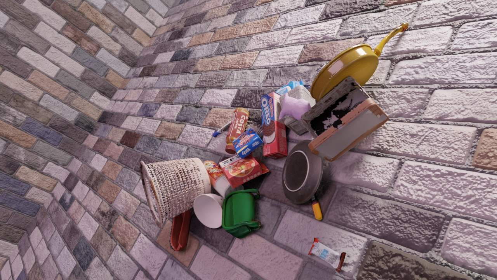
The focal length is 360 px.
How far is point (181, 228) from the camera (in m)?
1.182
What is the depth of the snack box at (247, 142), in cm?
115.5
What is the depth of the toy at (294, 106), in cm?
101.9
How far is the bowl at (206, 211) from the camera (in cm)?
114.2
